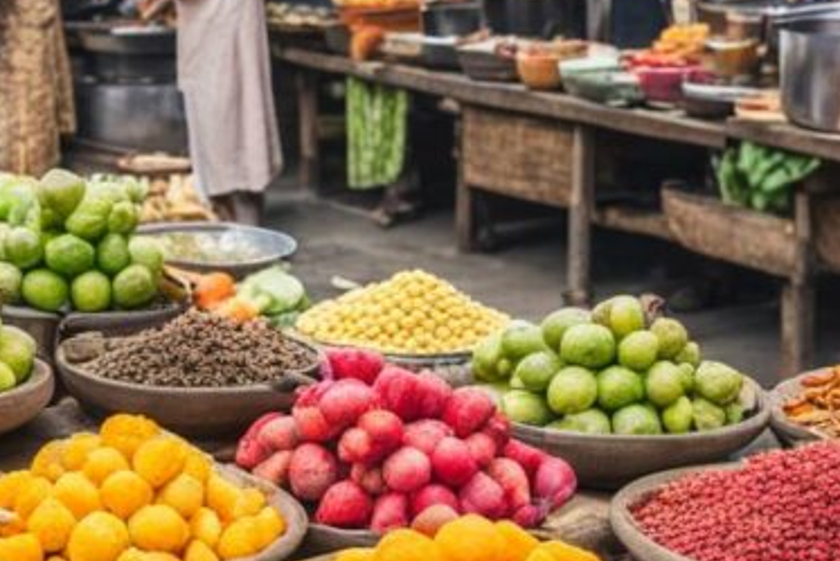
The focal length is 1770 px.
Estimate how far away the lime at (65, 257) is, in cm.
348.2
